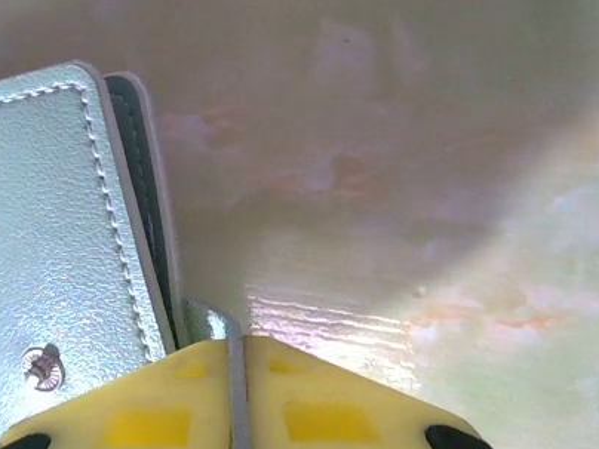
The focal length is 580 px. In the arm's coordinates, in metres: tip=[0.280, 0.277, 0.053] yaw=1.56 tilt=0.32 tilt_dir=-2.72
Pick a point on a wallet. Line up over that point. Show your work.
Wallet: at (20, 193)
Where the gripper would land: (260, 272)
Gap right in the picture ≈ -0.037 m
Gap up in the picture ≈ 0.028 m
Picture right, in the arm's axes = (cos(yaw), sin(yaw)) = (cos(1.56), sin(1.56)) = (0.011, 1.000)
Picture up, in the arm's axes = (-sin(yaw), cos(yaw)) = (-1.000, 0.011)
Move = gap right · picture right + gap up · picture up = -0.037 · (0.011, 1.000) + 0.028 · (-1.000, 0.011) = (-0.028, -0.037) m
Target = tip + move = (0.280, 0.277) + (-0.028, -0.037) = (0.252, 0.240) m
Distance to move = √((-0.028)² + (-0.037)²) = 0.046 m
Lined up before moving (within 0.02 m)? 0.046 ≥ 0.02, so no
